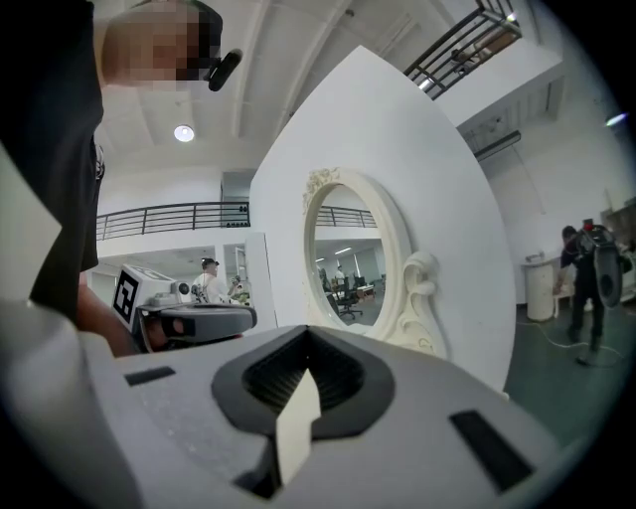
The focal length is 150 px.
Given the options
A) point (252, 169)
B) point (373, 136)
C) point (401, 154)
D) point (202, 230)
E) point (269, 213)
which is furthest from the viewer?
point (252, 169)

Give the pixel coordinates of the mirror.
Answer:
[348,263]

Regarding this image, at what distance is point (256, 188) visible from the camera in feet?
8.286

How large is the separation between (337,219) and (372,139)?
31.3 cm

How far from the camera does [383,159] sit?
361mm

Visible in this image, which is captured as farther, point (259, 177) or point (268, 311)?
point (259, 177)

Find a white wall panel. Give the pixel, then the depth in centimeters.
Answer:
(417, 179), 28.9 centimeters

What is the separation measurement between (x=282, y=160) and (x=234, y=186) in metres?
4.680

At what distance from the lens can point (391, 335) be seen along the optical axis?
1.120 feet

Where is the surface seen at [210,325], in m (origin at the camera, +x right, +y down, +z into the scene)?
(-0.107, 0.075, 0.129)

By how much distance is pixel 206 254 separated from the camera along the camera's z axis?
12.274 ft

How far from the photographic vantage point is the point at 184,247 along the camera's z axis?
3.228 metres

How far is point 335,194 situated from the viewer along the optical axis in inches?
22.20

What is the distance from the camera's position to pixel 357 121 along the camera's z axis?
0.415 meters

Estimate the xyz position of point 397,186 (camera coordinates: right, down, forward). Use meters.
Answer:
(0.214, -0.172, 0.339)

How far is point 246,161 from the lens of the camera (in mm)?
4679

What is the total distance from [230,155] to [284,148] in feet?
16.315

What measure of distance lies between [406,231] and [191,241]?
4.584 meters

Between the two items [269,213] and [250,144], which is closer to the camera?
[269,213]
